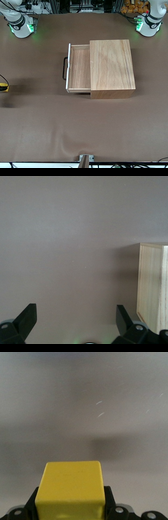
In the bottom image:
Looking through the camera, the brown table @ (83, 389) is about 18.0 centimeters away.
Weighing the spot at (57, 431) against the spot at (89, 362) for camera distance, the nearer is the spot at (89, 362).
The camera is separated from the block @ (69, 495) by 13.1 centimeters.
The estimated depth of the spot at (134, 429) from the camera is 19.7 centimeters.
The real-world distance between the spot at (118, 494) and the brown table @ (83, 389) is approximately 16.3 centimeters.
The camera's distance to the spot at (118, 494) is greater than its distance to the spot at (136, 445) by 5.0 centimeters.
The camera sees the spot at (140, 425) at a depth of 19.3 centimeters.
